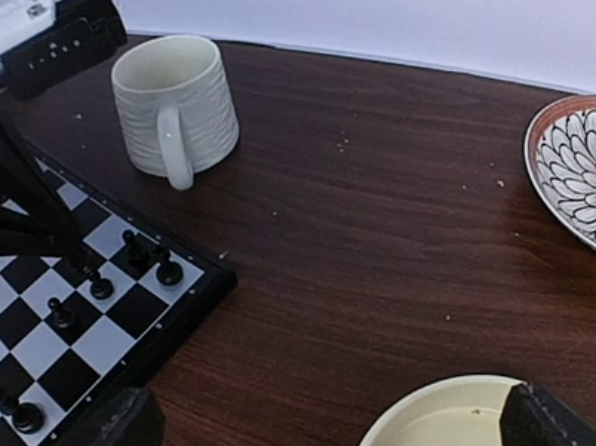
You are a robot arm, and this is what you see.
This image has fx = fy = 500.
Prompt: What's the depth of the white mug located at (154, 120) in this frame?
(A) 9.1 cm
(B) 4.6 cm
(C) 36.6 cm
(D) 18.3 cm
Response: C

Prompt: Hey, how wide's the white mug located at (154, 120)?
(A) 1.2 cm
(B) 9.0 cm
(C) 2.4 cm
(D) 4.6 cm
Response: B

